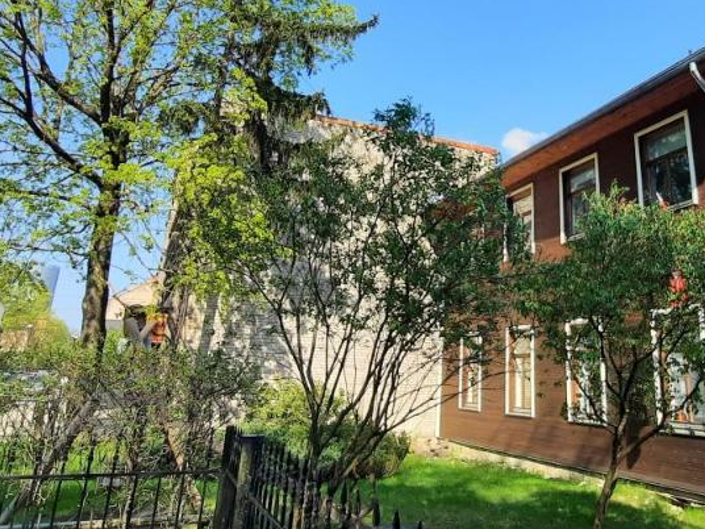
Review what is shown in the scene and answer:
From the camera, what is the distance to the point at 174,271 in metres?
13.0

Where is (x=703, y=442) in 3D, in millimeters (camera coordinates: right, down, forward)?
(5493, 2772, 9846)

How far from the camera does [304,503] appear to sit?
116 inches

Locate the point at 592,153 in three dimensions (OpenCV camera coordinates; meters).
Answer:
(5.05, -2.31, 12.73)

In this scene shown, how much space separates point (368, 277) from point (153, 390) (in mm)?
2622

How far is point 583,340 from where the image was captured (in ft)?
23.7

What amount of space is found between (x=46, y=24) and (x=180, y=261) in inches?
191

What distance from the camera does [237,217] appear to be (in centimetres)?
852

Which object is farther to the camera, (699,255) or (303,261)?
(303,261)

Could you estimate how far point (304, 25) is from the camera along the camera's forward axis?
14469mm

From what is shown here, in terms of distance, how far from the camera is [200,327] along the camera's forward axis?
18897 millimetres

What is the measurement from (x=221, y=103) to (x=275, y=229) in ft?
24.2

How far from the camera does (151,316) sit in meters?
14.1

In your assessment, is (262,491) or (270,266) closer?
(262,491)

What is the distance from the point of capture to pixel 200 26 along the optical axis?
12.8 m

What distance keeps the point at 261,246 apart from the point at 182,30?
6.85 m

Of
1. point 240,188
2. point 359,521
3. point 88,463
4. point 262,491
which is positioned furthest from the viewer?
point 240,188

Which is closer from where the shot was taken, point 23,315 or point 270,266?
point 270,266

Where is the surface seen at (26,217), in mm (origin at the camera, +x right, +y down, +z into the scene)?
(-5529, -1003, 12888)

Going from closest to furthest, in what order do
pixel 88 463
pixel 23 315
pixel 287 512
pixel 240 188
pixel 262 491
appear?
pixel 287 512
pixel 262 491
pixel 88 463
pixel 240 188
pixel 23 315

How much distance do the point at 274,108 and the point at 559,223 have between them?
7181mm

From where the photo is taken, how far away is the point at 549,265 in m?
7.44

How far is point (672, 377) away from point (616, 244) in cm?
304
